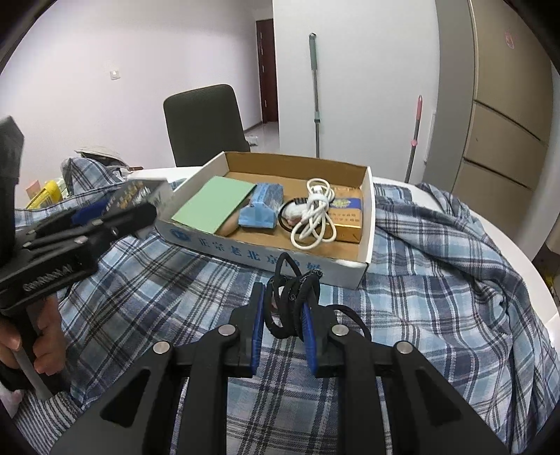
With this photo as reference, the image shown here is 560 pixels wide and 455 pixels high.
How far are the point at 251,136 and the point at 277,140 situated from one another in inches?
19.06

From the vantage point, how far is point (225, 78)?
241.8 centimetres

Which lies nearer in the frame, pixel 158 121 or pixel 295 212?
pixel 295 212

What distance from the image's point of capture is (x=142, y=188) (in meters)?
0.15

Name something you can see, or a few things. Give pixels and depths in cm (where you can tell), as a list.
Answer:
- blue packet (261, 207): 23.6 cm
- white cable (315, 217)
- yellow carton (347, 217): 23.0 cm
- cardboard box (368, 217): 21.4 cm

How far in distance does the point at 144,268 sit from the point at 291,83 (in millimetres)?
1273

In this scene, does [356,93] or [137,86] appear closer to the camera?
[356,93]

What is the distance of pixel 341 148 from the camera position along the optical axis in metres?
1.22

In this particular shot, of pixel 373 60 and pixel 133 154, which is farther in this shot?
pixel 133 154

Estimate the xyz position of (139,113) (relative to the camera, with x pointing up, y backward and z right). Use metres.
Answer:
(1.080, -1.406, -1.249)

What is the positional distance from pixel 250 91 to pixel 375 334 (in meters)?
3.97

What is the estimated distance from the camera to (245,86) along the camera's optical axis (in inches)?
115.78

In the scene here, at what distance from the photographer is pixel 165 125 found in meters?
1.76

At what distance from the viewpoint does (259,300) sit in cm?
10.4

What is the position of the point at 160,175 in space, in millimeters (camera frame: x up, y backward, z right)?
(133, -424, -268)

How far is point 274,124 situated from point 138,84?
9.226 feet

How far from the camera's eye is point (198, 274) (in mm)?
207

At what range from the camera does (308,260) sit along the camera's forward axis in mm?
176
